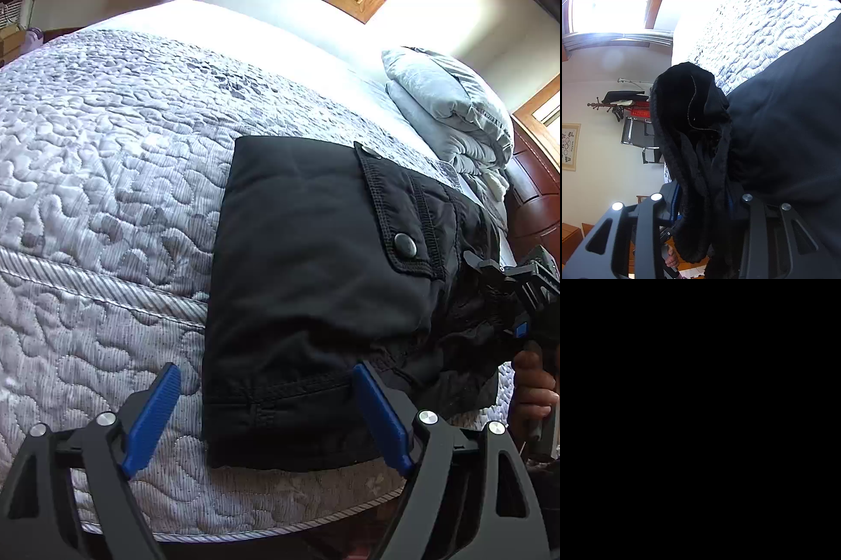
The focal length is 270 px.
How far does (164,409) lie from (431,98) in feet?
3.655

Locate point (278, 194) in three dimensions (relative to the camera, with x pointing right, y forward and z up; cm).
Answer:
(-0.1, 13.6, 4.5)

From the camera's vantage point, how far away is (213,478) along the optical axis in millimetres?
96

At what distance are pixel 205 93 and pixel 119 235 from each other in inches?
8.70

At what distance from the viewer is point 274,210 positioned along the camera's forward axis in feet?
0.427

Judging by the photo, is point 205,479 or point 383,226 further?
point 383,226

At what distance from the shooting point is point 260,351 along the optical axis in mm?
104

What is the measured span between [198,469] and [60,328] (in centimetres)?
9.4

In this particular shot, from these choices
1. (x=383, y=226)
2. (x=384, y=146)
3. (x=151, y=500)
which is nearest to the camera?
(x=151, y=500)

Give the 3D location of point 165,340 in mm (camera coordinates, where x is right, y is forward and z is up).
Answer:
(-55, 117, -29)

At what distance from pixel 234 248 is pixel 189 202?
58 millimetres

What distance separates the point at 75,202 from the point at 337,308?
0.507 feet

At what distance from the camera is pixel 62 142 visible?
0.122 m

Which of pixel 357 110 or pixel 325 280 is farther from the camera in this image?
pixel 357 110

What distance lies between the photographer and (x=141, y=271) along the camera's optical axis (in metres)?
0.124

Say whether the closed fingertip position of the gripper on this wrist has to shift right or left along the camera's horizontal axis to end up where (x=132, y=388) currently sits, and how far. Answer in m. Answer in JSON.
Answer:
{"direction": "left", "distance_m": 0.060}

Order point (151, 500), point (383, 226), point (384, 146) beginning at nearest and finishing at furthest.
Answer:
point (151, 500) < point (383, 226) < point (384, 146)

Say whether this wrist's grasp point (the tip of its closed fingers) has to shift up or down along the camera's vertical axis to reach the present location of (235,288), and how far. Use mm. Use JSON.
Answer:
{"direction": "up", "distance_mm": 36}

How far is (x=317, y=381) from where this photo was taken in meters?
0.103

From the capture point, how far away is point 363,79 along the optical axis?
32.59 inches

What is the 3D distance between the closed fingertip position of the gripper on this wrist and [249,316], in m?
0.033

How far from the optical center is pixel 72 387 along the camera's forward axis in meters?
0.084

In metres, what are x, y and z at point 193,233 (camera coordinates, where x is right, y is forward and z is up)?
(-0.050, 0.147, 0.027)

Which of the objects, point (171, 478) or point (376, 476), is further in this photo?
point (376, 476)

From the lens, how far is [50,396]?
74 millimetres

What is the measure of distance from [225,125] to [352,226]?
0.168 metres

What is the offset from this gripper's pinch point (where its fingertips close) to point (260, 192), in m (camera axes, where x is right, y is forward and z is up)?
(-0.003, 0.009, 0.088)
